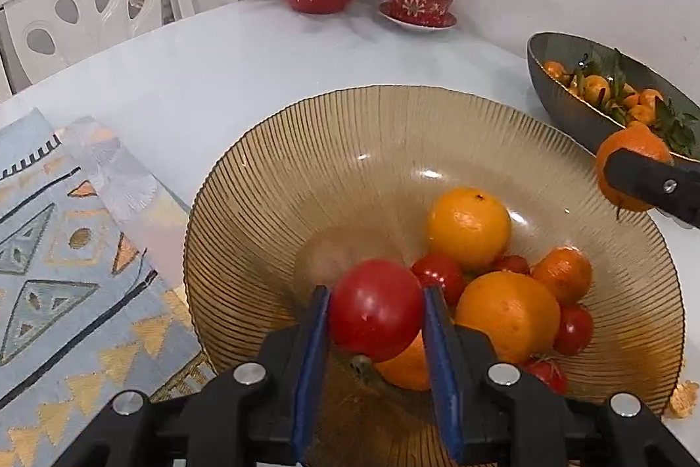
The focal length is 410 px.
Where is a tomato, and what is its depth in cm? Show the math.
Position in the image: (376, 304)
Endpoints: (360, 353), (393, 262)
Size in pixels = √((393 − 360)² + (353 − 262)²) = 97 px
Actual size ≈ 2.7 cm
Distance = focal length × actual size ÷ size in pixels = 410 × 2.7 ÷ 97 = 11.4 cm
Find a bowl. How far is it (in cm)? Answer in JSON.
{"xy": [573, 114], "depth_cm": 34.8}
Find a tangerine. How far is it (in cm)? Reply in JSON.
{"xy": [511, 308], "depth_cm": 18.8}
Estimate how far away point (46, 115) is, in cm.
32.7
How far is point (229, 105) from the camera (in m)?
0.371
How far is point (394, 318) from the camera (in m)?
0.105
